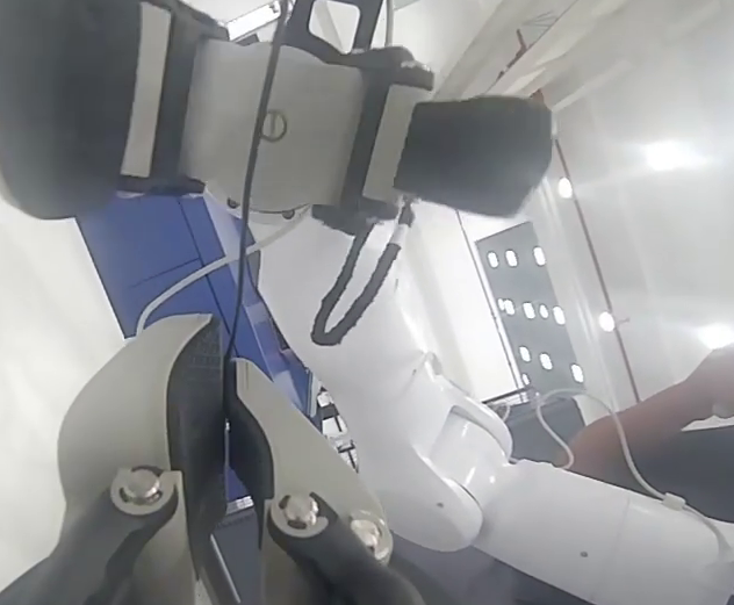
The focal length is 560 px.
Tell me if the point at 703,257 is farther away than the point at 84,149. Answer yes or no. Yes
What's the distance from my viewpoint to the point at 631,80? 6.070 metres
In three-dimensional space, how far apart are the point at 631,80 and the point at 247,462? 6.782 metres
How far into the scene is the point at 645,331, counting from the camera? 6.428 metres
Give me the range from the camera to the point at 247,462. 0.108 metres
